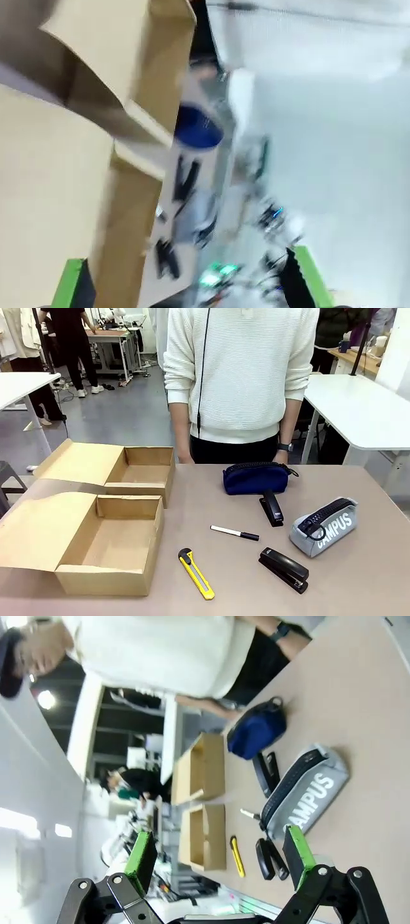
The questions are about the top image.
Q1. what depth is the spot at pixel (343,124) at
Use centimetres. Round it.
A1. 361 cm.

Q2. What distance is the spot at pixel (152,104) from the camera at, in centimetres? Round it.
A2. 56 cm.

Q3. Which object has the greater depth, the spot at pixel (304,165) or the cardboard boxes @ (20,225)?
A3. The spot at pixel (304,165).

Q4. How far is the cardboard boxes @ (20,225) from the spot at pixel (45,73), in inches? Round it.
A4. 8 in.

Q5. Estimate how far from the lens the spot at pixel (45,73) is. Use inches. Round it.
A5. 14 in.

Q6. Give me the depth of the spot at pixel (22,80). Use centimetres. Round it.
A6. 32 cm.

